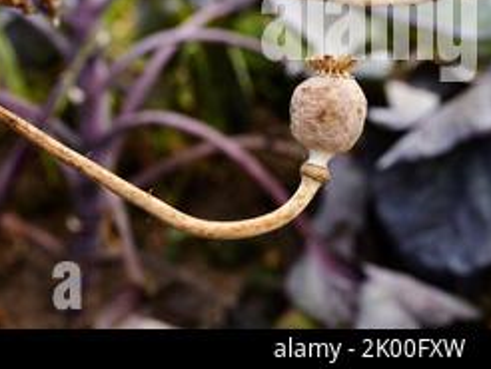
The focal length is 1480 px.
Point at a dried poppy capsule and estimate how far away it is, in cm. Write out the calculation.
Location: (328, 106)
Edges: (324, 152), (334, 56)
Size in pixels = sqrt((334 - 324)^2 + (152 - 56)^2) = 97 px
Actual size: about 2.9 cm
Distance = focal length * actual size / size in pixels = 1480 * 2.9 / 97 = 44.2 cm
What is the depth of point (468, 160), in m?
0.757
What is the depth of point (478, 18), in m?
0.737
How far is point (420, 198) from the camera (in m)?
0.749
